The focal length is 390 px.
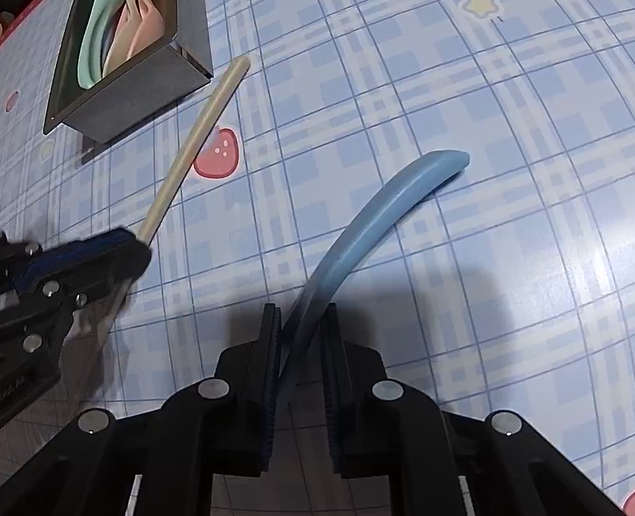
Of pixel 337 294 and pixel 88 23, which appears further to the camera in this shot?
pixel 88 23

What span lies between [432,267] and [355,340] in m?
0.035

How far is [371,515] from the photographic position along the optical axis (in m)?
0.117

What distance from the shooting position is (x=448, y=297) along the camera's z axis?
0.401 feet

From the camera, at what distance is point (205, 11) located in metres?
0.189

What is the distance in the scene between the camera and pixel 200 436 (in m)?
0.068

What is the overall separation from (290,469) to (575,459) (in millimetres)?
101

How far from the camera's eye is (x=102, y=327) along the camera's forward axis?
175mm

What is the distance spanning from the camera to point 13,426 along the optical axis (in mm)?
199

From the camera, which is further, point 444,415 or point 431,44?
point 431,44

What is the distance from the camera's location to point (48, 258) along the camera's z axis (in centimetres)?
13.7

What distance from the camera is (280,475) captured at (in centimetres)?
13.1

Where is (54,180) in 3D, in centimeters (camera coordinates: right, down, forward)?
(-17.6, -4.8, 21.6)

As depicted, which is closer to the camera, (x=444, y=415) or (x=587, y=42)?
(x=444, y=415)

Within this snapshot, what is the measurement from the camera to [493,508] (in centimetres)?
5.7

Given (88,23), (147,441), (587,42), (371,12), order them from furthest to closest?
(88,23), (371,12), (587,42), (147,441)

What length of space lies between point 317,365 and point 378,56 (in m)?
0.123

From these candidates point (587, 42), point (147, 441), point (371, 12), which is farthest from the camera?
point (371, 12)

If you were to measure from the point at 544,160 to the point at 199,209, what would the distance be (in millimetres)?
139

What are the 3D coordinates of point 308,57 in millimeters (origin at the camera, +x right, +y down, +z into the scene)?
(-3, -88, 157)

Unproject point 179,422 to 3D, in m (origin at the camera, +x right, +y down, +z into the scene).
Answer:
(-0.027, 0.034, 0.071)

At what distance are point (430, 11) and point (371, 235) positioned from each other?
4.10 inches

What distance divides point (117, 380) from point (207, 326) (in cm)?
6.3
